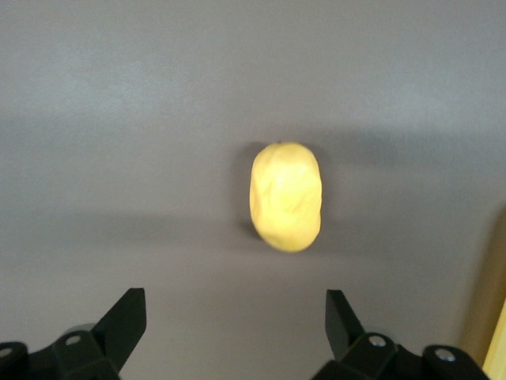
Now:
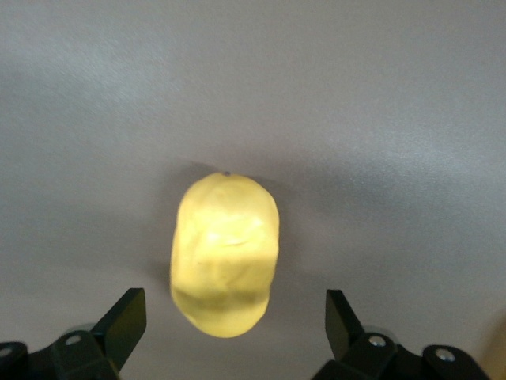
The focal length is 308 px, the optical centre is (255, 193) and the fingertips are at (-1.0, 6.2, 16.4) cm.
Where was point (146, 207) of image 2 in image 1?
[223, 182]
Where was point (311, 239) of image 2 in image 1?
[347, 189]
